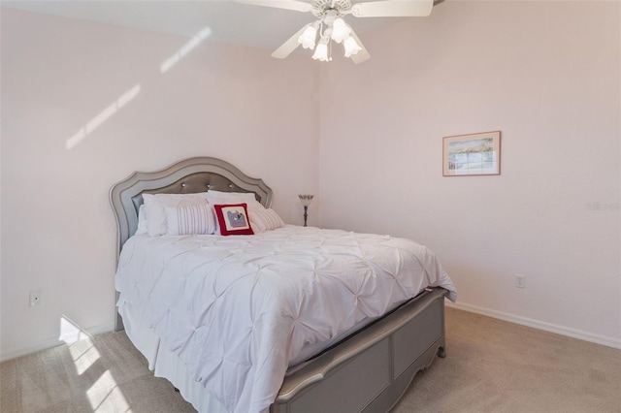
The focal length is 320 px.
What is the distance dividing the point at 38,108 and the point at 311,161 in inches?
116

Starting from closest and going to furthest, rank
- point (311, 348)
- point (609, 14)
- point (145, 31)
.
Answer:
point (311, 348) < point (609, 14) < point (145, 31)

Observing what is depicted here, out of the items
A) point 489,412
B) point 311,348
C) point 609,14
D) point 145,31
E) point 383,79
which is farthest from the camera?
point 383,79

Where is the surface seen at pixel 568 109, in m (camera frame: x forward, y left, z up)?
(2.63, -2.14, 0.81)

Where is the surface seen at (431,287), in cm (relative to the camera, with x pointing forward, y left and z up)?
(233, -89, -59)

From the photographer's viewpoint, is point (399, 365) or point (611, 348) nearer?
point (399, 365)

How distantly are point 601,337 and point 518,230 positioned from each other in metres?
1.00

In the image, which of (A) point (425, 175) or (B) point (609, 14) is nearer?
(B) point (609, 14)

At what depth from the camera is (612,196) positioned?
2.46 metres

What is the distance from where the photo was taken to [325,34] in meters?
2.22

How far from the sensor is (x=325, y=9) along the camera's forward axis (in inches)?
80.4

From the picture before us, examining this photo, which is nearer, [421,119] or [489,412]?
[489,412]

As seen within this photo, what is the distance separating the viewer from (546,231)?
9.05 ft

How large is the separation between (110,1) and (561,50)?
375 cm

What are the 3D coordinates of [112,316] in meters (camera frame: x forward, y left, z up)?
(2.88, 1.80, -1.00)

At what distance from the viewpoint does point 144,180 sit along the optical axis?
9.89ft

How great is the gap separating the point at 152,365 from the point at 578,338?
3.27 m

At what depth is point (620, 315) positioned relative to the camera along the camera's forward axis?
2.45 meters

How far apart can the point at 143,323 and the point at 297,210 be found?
2.48 m

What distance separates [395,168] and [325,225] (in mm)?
1342

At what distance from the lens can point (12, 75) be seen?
245 cm

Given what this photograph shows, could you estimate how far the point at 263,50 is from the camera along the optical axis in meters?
3.87

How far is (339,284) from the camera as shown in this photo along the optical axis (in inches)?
60.2
